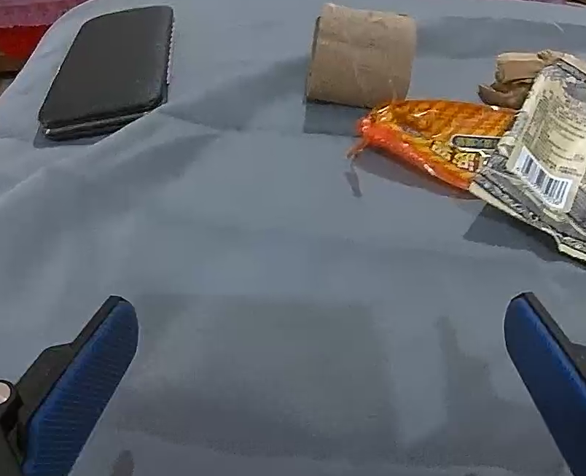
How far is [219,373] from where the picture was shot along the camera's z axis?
0.14 meters

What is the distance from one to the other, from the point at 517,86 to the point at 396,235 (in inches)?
5.35

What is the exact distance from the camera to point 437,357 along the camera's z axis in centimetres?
14.7

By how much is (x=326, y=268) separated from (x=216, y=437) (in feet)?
0.25

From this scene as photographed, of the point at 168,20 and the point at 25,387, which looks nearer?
the point at 25,387

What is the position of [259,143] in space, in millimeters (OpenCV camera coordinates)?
(-18, -48, 227)

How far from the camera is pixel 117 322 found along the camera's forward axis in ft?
0.34

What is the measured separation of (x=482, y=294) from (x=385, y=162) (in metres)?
0.09

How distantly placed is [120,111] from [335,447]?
199 mm

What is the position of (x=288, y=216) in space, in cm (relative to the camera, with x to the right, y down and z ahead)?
(-0.2, -0.9, 19.3)

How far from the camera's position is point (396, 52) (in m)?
0.22

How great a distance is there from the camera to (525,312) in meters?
0.10

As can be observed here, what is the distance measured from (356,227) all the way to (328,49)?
0.335 feet

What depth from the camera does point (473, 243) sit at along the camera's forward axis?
18.0 centimetres

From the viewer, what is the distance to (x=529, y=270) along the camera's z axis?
0.17m

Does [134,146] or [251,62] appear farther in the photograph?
[251,62]

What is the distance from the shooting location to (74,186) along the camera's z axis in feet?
0.64

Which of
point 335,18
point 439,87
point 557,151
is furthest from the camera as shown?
point 439,87

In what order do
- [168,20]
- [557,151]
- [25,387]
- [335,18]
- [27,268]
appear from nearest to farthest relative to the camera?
[25,387]
[27,268]
[557,151]
[335,18]
[168,20]

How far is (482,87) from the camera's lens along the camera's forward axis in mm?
260

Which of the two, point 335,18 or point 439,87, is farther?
point 439,87

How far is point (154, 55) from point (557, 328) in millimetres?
270

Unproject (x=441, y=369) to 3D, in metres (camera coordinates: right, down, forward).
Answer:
(0.049, 0.046, 0.144)
